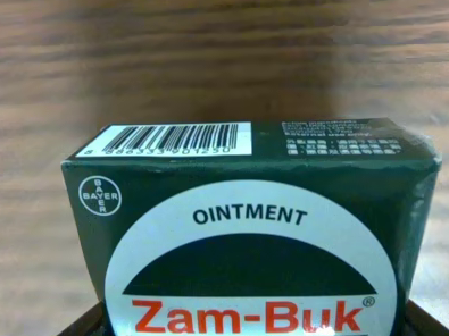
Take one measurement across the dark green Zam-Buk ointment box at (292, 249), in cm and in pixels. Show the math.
Physical span ≈ 6.0 cm
Endpoints: (83, 249), (418, 249)
Apparent span = 418 - 83 = 335 px
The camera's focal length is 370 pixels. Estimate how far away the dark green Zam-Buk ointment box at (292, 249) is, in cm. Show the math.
Depth = focal length × physical span / apparent span = 370 × 6.0 / 335 = 6.6 cm
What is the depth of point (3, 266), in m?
0.13
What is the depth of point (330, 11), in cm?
9.7
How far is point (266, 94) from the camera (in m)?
0.11
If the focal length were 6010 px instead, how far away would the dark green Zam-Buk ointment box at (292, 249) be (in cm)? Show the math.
Depth = focal length × physical span / apparent span = 6010 × 6.0 / 335 = 107.6 cm
